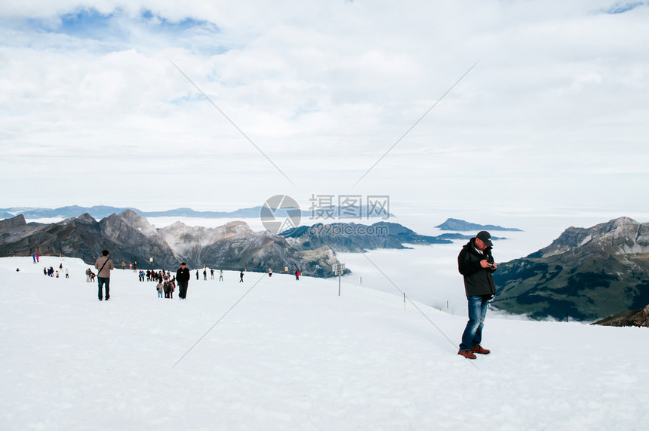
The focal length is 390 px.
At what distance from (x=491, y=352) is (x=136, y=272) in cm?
5839

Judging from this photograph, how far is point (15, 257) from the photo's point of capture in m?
79.2

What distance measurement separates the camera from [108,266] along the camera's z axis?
698 inches

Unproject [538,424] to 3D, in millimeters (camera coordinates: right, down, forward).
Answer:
(3598, 3515, 6527)

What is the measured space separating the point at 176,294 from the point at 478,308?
79.8 ft

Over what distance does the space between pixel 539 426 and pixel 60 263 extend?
252 ft

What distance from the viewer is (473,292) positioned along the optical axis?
370 inches

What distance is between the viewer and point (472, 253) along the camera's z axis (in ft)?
31.0

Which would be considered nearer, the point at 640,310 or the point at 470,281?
the point at 470,281

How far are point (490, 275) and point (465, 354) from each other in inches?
80.3

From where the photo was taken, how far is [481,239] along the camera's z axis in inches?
366

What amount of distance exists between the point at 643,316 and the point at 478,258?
238 ft

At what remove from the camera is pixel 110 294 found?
841 inches

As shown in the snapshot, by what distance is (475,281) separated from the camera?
9.45 metres

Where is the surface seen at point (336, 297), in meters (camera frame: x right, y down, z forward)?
(1.02, 7.09, 33.75)

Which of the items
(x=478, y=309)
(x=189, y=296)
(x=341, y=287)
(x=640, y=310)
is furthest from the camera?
(x=640, y=310)

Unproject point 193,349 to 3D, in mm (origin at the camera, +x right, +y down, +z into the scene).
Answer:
(-3531, 3623, 10469)

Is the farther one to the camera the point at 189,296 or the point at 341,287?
the point at 341,287

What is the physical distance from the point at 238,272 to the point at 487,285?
55576mm

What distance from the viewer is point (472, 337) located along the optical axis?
9.62 m

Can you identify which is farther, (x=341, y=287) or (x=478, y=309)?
(x=341, y=287)

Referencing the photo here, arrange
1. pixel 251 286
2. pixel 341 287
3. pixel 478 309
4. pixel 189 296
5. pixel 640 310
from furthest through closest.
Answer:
pixel 640 310
pixel 341 287
pixel 251 286
pixel 189 296
pixel 478 309

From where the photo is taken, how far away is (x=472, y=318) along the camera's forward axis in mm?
9531
